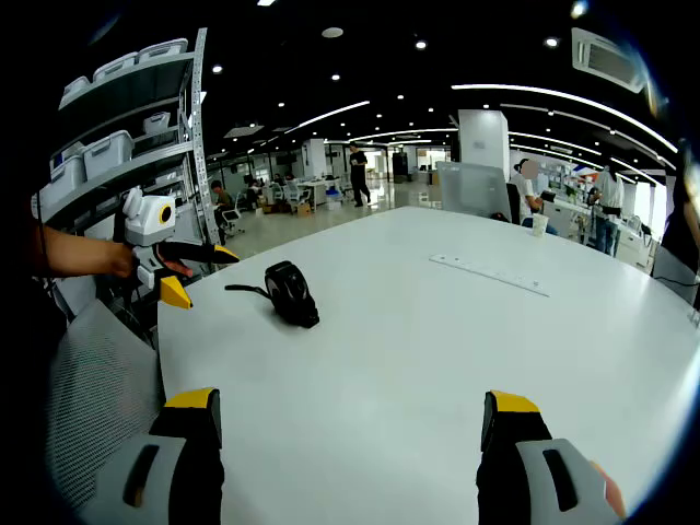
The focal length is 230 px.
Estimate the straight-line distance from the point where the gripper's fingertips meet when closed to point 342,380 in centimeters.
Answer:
13.0

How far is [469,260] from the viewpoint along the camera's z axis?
0.50 m

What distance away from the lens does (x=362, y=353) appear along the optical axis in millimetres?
280

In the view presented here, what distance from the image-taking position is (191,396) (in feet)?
0.25

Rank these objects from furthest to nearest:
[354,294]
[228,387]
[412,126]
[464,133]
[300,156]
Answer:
[300,156], [412,126], [464,133], [354,294], [228,387]

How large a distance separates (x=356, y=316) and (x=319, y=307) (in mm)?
66

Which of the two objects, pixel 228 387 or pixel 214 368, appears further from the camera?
pixel 214 368

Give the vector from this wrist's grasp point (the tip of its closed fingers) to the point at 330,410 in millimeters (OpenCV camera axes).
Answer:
(-26, 71, 83)

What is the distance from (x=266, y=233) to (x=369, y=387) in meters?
3.75

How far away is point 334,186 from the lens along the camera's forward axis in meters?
4.78

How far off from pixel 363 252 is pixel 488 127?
205.40 inches

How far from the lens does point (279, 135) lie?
4788 millimetres

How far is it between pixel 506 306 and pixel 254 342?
41.0cm

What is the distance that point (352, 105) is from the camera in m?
3.71

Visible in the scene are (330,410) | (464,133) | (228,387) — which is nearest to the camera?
(330,410)

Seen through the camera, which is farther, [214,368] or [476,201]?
[476,201]

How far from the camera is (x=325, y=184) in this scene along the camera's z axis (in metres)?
4.67

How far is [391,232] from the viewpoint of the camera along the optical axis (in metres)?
0.73

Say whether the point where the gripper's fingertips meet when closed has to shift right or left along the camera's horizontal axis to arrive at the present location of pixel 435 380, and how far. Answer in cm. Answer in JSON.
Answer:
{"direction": "right", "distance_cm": 8.9}

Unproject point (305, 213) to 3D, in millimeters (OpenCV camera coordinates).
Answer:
(-948, -1340, 4487)

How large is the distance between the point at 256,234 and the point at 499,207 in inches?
138.22

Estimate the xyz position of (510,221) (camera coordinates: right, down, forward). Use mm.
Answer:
(881, -329, 1051)

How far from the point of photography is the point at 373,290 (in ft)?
1.36

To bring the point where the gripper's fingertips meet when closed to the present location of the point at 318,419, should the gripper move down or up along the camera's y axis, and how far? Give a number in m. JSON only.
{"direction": "down", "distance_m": 0.077}

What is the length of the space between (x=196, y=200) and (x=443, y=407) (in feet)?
4.27

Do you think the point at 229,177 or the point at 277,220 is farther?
the point at 229,177

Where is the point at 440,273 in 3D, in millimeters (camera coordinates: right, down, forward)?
(180, -13, 453)
